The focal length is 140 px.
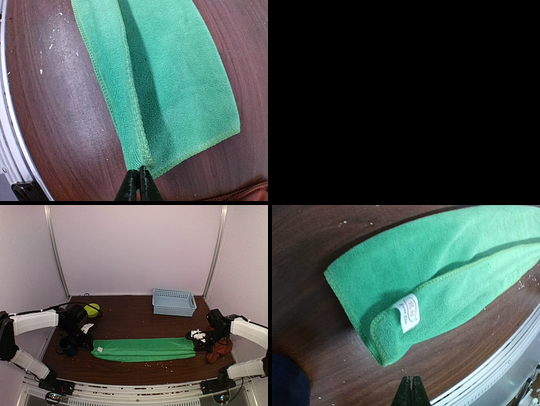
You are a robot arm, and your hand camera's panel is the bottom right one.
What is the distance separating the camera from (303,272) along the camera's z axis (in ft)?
0.33

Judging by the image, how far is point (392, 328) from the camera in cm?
11.3

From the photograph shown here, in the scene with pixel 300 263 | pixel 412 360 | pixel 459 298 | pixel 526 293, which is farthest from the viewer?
pixel 526 293

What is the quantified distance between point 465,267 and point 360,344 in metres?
0.14

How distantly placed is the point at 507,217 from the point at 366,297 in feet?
0.79

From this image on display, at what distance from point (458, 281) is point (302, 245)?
0.16 meters

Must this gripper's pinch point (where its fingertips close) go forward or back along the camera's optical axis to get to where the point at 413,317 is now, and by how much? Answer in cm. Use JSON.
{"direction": "forward", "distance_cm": 2.9}

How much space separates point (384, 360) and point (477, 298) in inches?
5.20

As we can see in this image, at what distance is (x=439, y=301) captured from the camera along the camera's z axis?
137 millimetres

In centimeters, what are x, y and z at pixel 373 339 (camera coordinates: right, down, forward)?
(-2.9, 2.4, 11.1)

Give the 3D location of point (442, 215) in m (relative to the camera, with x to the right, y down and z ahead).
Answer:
(0.034, -0.097, 0.120)

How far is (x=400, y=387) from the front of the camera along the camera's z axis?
0.250ft

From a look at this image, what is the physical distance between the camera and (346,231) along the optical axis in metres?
0.10

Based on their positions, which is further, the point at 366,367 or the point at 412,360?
the point at 412,360

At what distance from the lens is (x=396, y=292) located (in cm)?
12.8

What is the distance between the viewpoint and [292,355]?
0.11 metres

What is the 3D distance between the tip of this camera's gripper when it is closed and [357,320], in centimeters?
6.6

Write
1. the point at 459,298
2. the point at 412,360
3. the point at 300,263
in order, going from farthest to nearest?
1. the point at 412,360
2. the point at 459,298
3. the point at 300,263

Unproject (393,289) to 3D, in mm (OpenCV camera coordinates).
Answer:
(-14, -18, 126)

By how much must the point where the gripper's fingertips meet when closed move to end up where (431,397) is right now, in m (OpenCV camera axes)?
(0.037, 0.099, 0.117)

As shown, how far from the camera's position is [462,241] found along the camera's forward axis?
0.457ft

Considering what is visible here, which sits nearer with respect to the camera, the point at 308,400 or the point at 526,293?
the point at 308,400

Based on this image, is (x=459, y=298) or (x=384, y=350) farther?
(x=459, y=298)

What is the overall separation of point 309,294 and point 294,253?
0.04 m

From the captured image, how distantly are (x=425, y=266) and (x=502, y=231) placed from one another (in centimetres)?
14.9

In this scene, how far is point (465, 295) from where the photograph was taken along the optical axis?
15.1 centimetres

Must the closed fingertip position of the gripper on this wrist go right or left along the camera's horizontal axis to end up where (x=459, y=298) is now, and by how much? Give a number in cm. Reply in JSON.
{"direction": "right", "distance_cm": 5.4}
